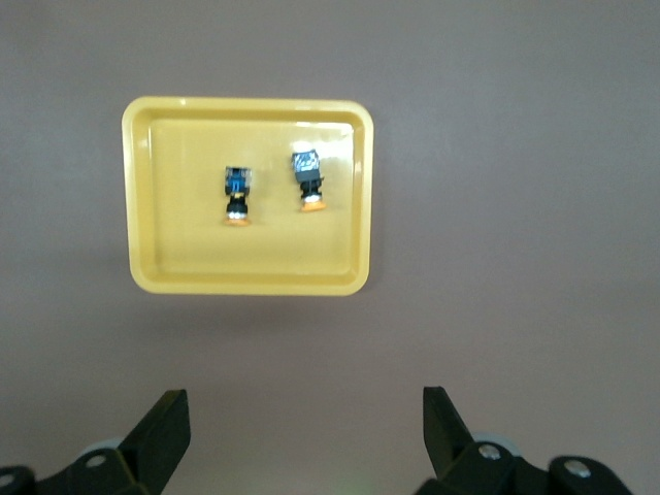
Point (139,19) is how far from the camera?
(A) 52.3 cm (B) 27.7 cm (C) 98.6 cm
(A)
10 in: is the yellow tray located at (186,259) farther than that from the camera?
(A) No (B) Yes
(B)
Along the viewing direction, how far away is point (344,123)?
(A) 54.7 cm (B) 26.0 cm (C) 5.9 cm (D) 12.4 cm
(A)
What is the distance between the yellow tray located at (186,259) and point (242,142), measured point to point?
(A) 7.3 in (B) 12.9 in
(A)
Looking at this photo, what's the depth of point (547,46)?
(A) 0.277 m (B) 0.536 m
(B)
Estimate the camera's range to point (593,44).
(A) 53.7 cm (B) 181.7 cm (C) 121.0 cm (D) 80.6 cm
(A)
